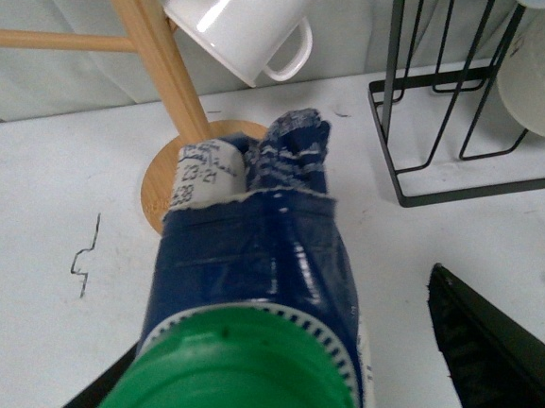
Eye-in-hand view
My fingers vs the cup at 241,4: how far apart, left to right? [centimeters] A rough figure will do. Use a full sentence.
Laterally, the cup at 241,4 lies away from the gripper tips by 3 centimeters left.
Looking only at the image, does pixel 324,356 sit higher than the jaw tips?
No.
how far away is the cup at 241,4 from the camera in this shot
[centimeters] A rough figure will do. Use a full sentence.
Seen from the camera, the cup at 241,4 lies at a depth of 19 centimeters.
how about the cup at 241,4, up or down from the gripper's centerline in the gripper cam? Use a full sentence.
Going by the hand-eye camera, the hand must shift toward the cup at 241,4 up.
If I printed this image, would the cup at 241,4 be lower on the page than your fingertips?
No.
